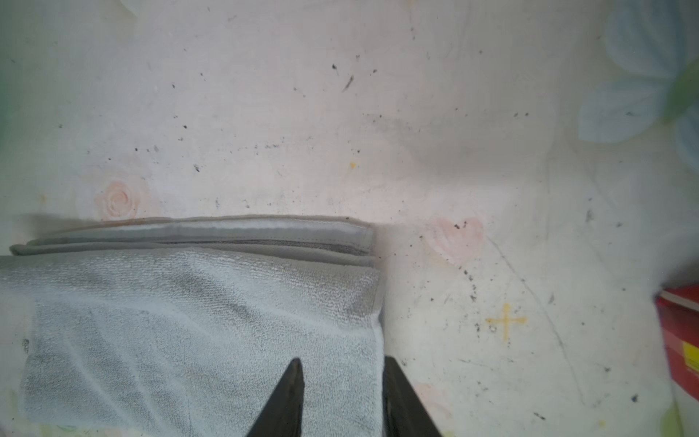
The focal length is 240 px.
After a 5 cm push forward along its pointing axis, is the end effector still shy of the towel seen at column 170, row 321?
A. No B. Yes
B. Yes
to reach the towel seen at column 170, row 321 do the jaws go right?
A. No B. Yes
A. No
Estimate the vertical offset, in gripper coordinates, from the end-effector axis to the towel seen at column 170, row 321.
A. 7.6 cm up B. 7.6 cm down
B. 7.6 cm down
